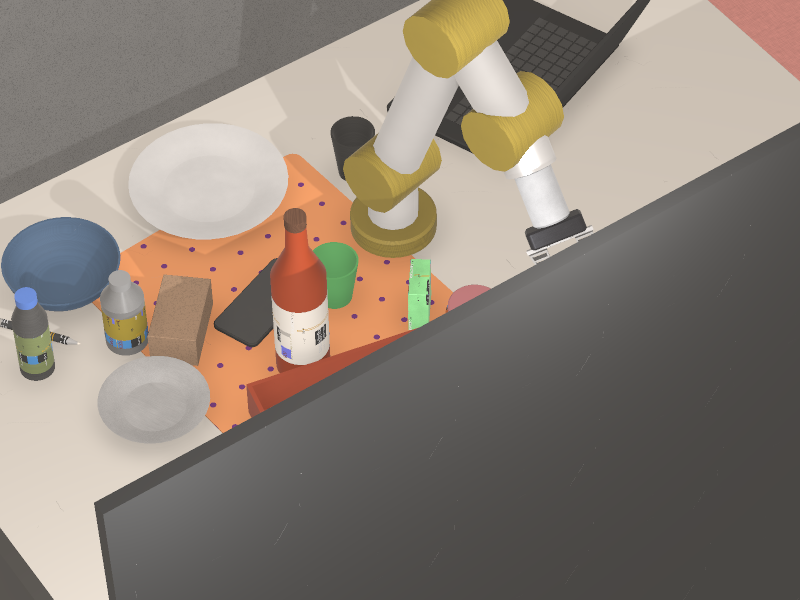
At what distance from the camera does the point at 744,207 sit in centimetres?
347.7

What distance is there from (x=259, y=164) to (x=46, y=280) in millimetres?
372

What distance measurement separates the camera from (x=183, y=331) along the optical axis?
152.43 inches

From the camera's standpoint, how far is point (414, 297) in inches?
153.01

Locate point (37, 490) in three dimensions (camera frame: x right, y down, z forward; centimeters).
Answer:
(-48.9, 25.7, 376.6)

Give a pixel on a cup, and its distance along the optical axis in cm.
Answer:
(338, 272), 398.3 cm

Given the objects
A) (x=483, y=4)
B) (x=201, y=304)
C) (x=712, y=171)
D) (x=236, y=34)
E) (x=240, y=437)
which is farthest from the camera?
(x=236, y=34)

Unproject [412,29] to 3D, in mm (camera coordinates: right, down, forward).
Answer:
(16, -353, 3639)

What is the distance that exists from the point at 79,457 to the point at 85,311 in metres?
0.26

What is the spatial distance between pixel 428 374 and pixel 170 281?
2.437 feet

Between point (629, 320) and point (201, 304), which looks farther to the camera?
point (201, 304)

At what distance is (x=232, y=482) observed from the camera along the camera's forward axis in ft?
10.47

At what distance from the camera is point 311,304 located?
12.336 ft

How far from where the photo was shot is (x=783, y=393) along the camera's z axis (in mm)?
3860

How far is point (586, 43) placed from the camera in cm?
430.4

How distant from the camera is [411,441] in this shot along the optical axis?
336.4 cm

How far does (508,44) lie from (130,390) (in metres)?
0.87

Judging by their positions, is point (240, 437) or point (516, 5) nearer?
point (240, 437)

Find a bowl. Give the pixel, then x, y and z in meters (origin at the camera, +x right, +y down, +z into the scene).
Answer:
(61, 262), at (-0.488, -0.054, 4.026)
